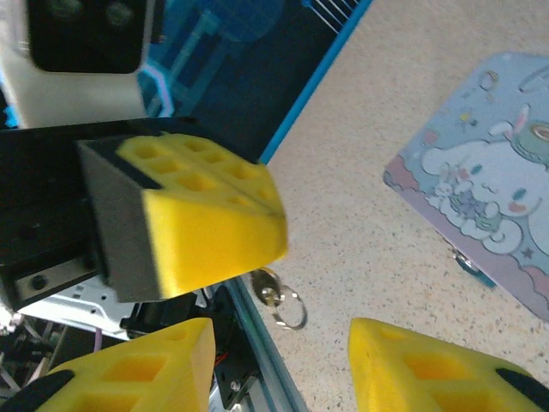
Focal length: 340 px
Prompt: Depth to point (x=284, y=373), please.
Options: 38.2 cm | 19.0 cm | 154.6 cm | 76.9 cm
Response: 38.2 cm

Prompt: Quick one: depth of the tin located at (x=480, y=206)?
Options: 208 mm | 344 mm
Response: 208 mm

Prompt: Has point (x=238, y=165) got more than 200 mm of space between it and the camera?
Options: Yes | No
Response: No

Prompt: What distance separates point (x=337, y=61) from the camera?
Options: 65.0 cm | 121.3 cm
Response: 65.0 cm

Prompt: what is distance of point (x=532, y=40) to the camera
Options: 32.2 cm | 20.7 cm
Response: 32.2 cm

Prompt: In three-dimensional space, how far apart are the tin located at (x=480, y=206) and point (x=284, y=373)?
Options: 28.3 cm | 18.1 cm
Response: 28.3 cm

